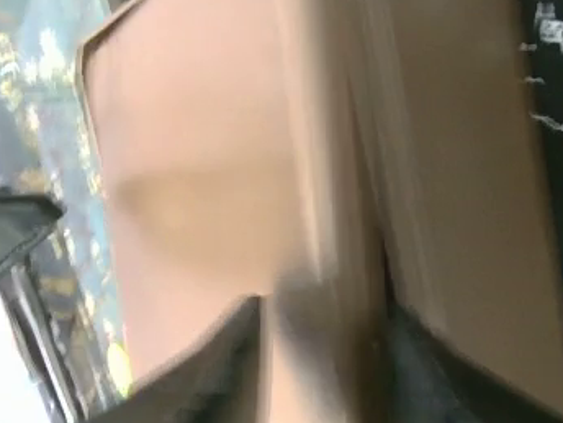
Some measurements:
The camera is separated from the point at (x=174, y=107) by 195 millimetres.
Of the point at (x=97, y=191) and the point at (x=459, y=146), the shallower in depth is the point at (x=459, y=146).
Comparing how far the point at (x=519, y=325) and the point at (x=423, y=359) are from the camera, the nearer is the point at (x=423, y=359).
